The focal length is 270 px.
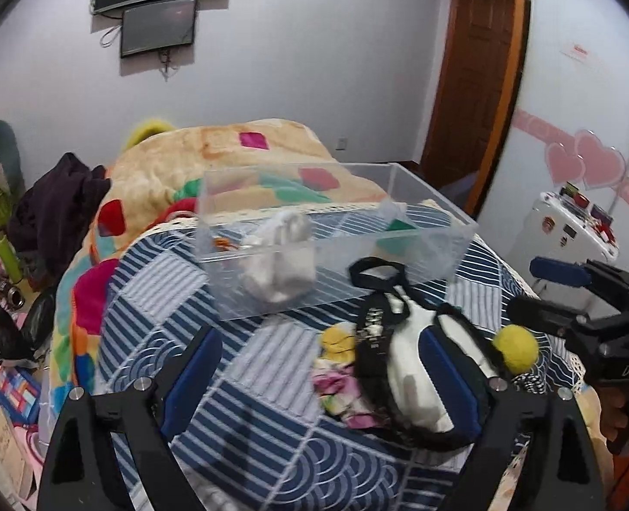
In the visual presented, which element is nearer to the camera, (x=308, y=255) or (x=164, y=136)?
(x=308, y=255)

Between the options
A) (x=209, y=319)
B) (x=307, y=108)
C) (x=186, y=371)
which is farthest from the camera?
(x=307, y=108)

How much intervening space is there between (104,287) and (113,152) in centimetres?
119.7

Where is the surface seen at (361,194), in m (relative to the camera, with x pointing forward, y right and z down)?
(0.366, 0.066, -0.086)

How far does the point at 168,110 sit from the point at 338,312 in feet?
4.796

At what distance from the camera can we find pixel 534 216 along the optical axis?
62.8cm

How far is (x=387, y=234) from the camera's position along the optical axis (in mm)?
199

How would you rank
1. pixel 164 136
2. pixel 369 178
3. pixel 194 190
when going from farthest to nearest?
1. pixel 164 136
2. pixel 194 190
3. pixel 369 178

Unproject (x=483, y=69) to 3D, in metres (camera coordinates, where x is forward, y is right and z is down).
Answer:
(1.292, 1.231, -1.369)

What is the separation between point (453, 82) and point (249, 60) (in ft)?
5.111

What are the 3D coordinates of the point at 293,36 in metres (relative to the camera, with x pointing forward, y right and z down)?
(1.156, -0.132, -1.267)

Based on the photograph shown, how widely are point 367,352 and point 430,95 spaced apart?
7.927 feet

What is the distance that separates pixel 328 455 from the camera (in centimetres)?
13.5

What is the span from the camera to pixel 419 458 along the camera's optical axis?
0.130 m

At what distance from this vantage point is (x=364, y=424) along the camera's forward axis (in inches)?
5.40

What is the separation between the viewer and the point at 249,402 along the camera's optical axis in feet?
0.523

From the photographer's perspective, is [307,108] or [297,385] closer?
[297,385]

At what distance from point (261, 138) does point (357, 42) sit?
50.62 inches

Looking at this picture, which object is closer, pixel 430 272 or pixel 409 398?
pixel 409 398

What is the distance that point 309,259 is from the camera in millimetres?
189

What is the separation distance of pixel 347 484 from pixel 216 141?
781mm

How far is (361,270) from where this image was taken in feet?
0.632

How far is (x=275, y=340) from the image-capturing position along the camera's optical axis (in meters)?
0.201
